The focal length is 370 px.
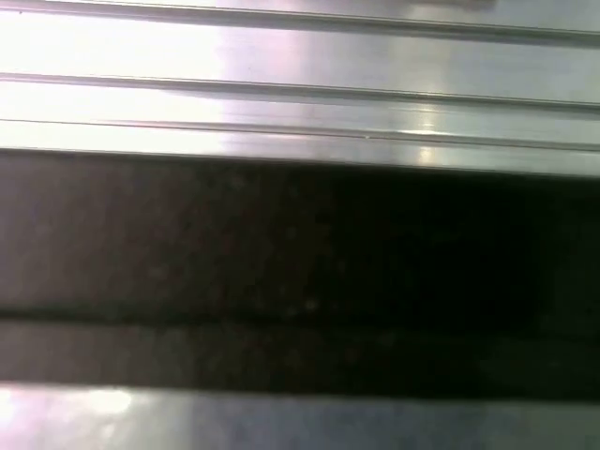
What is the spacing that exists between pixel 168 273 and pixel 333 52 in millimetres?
141

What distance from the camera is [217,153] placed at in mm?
198

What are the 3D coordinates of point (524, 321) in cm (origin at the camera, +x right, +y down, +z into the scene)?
(10.0, 4.1, 16.3)

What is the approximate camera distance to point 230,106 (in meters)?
0.197

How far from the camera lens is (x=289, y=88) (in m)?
0.198

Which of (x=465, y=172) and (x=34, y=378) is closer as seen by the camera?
(x=34, y=378)

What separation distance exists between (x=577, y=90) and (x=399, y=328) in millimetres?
171

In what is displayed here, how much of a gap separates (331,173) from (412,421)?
121mm

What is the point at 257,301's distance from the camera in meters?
0.161

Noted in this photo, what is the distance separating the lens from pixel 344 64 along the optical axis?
19.8cm

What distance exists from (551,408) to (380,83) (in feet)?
0.590

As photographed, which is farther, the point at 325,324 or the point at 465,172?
the point at 465,172

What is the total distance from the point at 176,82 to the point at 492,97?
17.0 cm

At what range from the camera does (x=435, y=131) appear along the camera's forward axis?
0.201m

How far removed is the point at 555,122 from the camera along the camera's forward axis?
0.665 ft

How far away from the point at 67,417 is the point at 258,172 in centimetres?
13.7

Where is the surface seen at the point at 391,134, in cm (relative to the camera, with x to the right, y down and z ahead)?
(5.0, -5.1, 20.0)

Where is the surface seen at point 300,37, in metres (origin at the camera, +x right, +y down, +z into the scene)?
(0.001, -0.102, 0.197)

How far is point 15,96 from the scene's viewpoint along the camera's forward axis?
7.66 inches

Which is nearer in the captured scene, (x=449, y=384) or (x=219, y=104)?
(x=449, y=384)

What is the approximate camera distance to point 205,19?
0.195m
